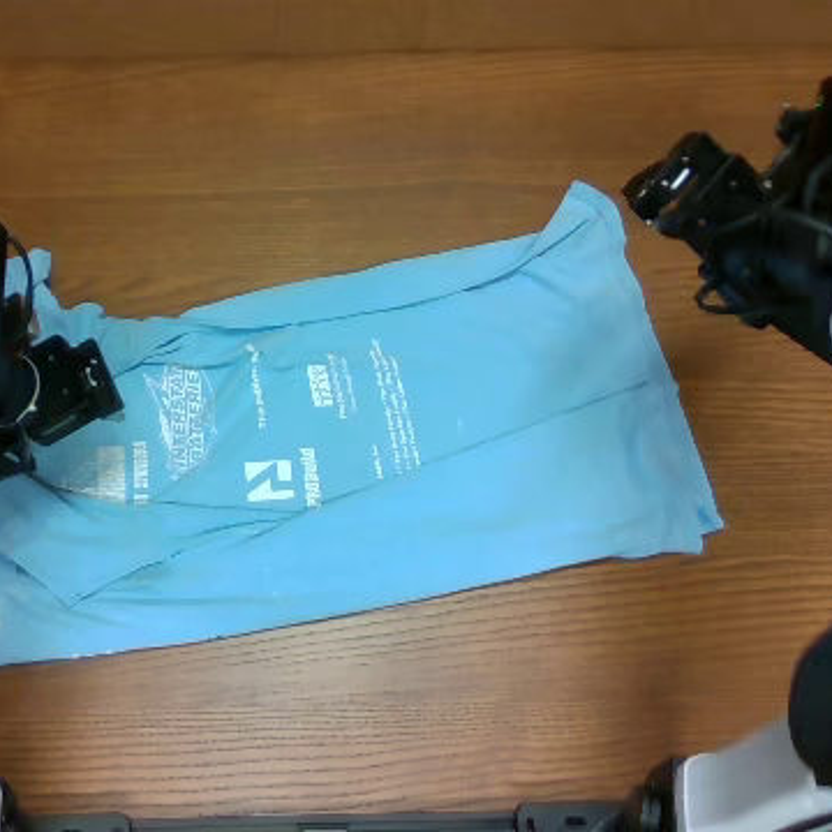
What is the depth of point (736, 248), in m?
0.69
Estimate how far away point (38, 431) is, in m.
0.77
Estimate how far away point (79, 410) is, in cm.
77.4
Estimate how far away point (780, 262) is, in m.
0.66
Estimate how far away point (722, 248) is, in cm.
70.8
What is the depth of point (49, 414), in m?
0.77
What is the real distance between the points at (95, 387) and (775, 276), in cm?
47.2
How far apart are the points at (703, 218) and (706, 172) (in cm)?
3.3
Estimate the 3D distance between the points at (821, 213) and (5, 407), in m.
0.52
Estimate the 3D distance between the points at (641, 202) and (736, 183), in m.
0.06
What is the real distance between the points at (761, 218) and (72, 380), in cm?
48.0
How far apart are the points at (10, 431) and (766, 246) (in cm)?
52.6
